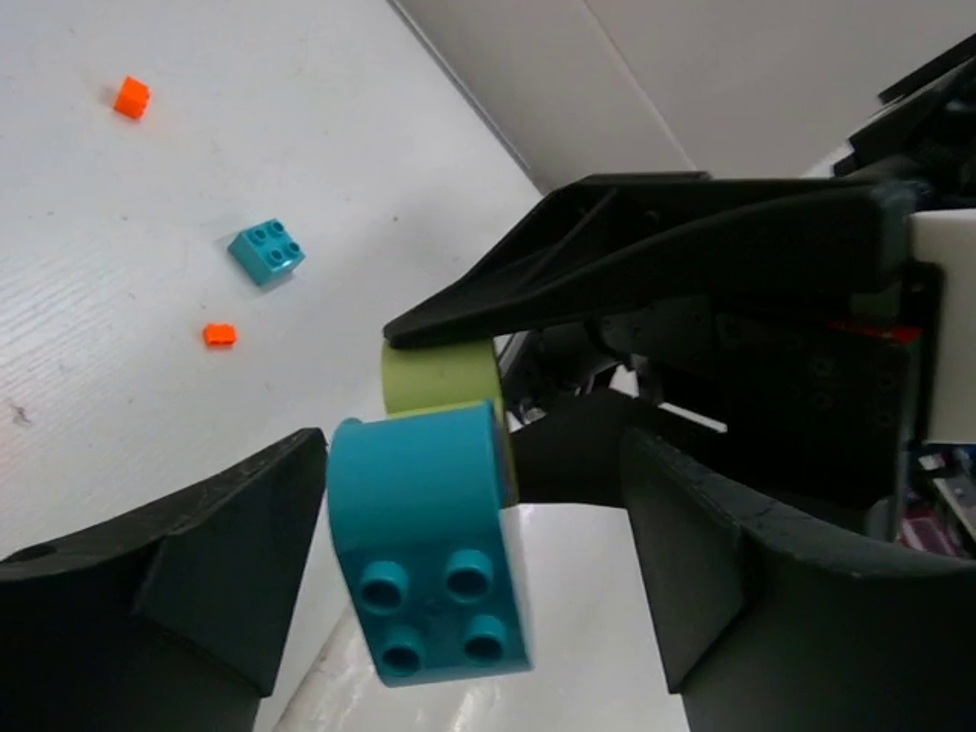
**How far must I translate sideways so my jaws align with the small teal brick at column 266, row 252?**
Left 0.134 m

**How far must I translate sideways so my jaws align with the lime green brick at column 436, row 378?**
Left 0.009 m

**How far must I translate sideways so my jaws align with the teal studded brick at column 432, row 549?**
Left 0.005 m

